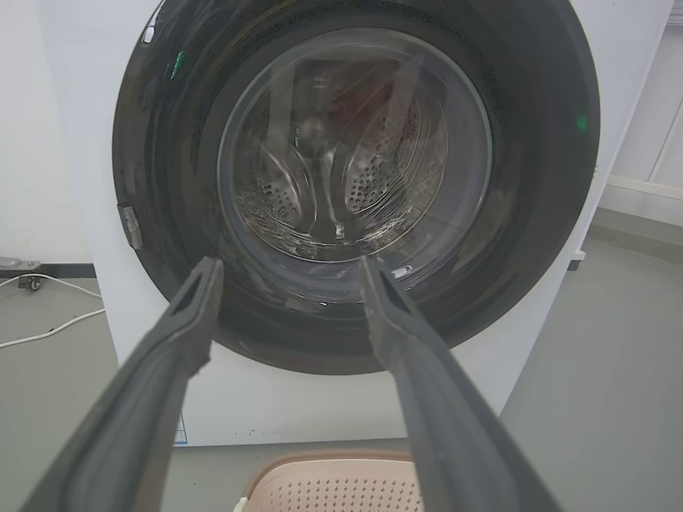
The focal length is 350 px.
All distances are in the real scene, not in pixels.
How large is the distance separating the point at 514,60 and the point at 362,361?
0.37 m

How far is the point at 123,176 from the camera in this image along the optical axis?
0.32 meters

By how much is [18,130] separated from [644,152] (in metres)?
2.26

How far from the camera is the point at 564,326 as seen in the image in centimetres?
101.9

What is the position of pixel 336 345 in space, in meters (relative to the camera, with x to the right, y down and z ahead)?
(-0.007, 0.116, 0.459)

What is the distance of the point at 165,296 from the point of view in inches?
14.93

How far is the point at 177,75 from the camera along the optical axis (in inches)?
11.35

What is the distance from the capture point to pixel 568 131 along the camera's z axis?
36.7cm

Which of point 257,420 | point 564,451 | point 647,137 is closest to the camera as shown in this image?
point 257,420

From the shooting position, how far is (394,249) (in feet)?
1.62

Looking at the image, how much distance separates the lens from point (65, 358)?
727mm

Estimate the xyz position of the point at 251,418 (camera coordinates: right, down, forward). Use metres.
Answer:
(-0.143, 0.258, 0.547)

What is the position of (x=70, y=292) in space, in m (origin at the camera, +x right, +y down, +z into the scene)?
(-0.790, 0.109, 0.928)

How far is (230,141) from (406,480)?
0.49 meters

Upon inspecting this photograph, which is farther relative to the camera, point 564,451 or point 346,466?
point 564,451

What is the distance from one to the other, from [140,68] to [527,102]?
1.191ft

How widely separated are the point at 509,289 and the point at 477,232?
0.268 feet

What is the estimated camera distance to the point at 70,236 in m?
0.92

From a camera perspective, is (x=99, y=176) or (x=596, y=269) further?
(x=596, y=269)

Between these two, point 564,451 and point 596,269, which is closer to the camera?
point 564,451

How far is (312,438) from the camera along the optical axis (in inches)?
23.32

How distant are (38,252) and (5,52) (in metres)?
0.54

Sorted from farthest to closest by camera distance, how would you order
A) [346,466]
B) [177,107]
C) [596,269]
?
[596,269] > [346,466] > [177,107]
